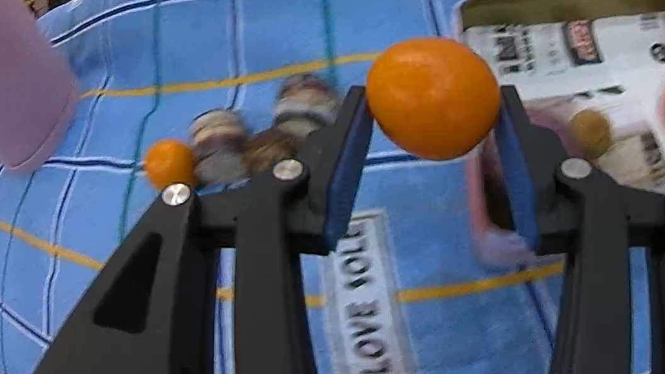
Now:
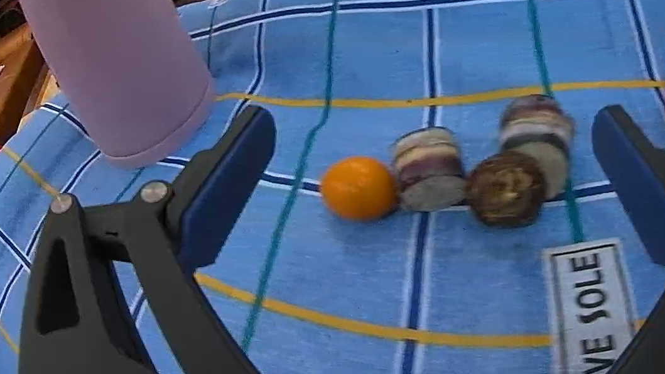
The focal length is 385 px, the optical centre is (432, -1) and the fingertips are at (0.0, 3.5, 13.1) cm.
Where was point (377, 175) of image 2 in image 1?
[179, 154]
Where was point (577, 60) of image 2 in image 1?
[366, 31]
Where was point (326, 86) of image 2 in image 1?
[156, 74]
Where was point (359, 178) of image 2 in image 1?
[167, 159]
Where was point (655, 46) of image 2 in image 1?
[446, 13]
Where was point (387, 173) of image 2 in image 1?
[188, 153]
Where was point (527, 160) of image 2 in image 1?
[285, 137]
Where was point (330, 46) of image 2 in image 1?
[156, 37]
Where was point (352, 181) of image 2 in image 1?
[162, 162]
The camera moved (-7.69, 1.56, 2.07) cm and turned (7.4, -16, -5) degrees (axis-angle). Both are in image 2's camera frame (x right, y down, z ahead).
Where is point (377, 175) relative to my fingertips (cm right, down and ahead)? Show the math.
Same point in image 1: (179, 154)
Lens distortion: too large to triangulate
Depth by eye ≈ 18.0 cm
Right of the camera ≈ -2.8 cm
Down from the camera ≈ 8.9 cm
Offset = (right, down, depth) - fingertips = (-2.8, 8.9, 18.0) - (0.0, 3.5, 13.1) = (-2.8, 5.4, 4.9) cm
Would the fingertips close on that exact spot? no
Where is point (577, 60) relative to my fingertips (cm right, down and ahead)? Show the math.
Same point in image 1: (366, 31)
Lens distortion: too large to triangulate
Depth by eye ≈ 25.3 cm
Right of the camera ≈ 10.1 cm
Down from the camera ≈ 4.2 cm
Offset = (right, down, depth) - fingertips = (10.1, 4.2, 25.3) - (0.0, 3.5, 13.1) = (10.1, 0.7, 12.2) cm
Would the fingertips close on that exact spot? no
